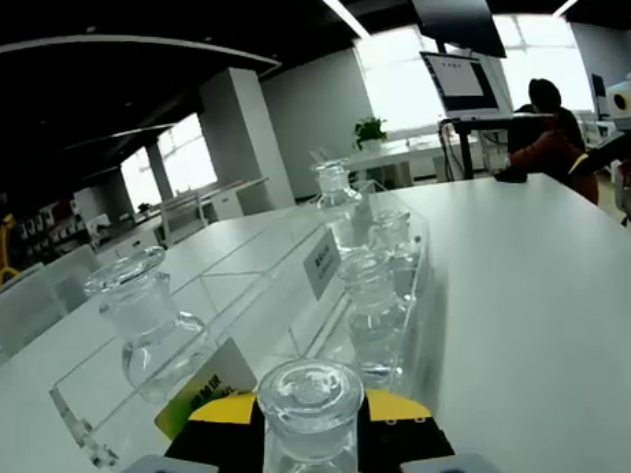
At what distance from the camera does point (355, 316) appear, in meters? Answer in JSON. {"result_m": 0.176}
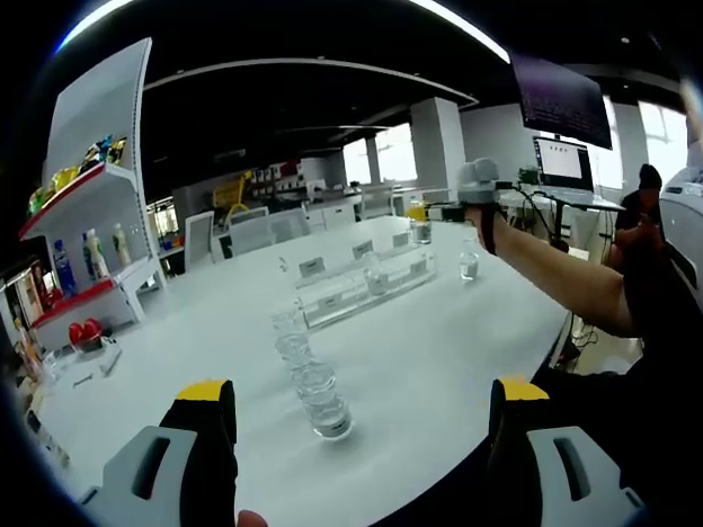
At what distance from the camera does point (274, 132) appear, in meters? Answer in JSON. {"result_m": 4.459}
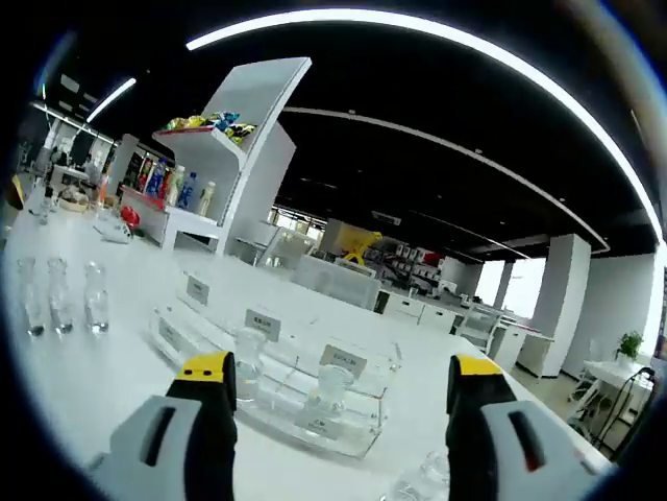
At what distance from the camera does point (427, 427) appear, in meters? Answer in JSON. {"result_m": 0.242}
